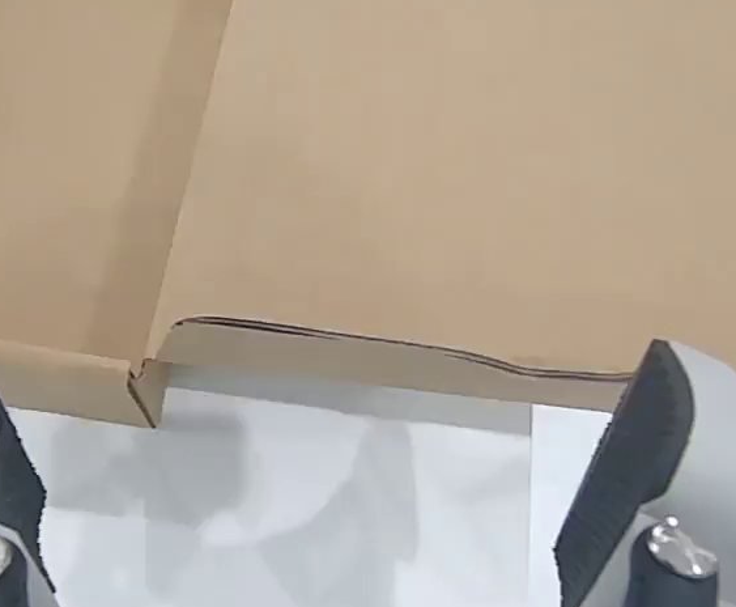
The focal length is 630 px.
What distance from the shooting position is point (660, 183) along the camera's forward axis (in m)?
0.206

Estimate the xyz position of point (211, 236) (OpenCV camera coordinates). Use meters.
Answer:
(-0.047, -0.019, 0.188)

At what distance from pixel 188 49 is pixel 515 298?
0.194 metres

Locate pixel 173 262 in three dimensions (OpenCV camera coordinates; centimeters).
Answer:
(-5.7, -1.1, 18.4)

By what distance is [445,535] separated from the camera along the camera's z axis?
0.757 ft

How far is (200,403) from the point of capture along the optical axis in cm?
23.5

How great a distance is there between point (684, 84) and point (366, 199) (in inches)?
4.85

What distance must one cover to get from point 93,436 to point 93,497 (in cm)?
2.2

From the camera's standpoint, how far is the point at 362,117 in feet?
0.677

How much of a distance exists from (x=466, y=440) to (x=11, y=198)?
8.09 inches

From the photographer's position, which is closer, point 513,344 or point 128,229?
point 513,344

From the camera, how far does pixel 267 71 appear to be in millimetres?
209

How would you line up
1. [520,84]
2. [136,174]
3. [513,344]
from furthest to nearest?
[136,174] → [520,84] → [513,344]

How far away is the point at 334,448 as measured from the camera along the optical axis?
0.775ft

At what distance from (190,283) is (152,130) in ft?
0.376

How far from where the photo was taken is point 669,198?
8.04 inches

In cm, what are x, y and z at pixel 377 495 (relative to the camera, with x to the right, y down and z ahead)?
(0.4, 7.2, 23.2)

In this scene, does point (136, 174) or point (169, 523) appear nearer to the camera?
point (169, 523)

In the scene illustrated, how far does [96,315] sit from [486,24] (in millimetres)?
180

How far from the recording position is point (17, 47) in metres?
0.272

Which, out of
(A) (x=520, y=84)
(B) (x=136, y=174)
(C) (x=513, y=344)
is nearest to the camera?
(C) (x=513, y=344)

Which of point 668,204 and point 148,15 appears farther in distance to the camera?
point 148,15

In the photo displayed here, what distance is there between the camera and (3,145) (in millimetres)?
255
